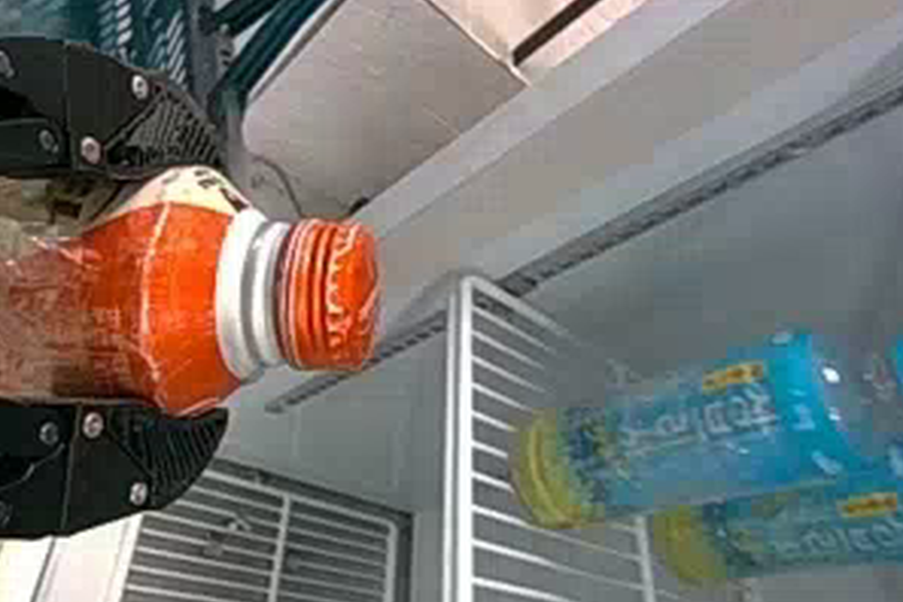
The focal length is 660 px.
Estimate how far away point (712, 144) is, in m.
0.323
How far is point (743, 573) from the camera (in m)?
0.404
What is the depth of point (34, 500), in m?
0.115
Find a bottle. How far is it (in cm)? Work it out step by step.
Position in the image: (74, 290)
Opposite edges: (129, 183), (129, 396)
Size in pixels = 396 − 183 = 213 px
Real size ≈ 4.4 cm
Depth = focal length × real size ÷ size in pixels = 660 × 4.4 ÷ 213 = 13.6 cm
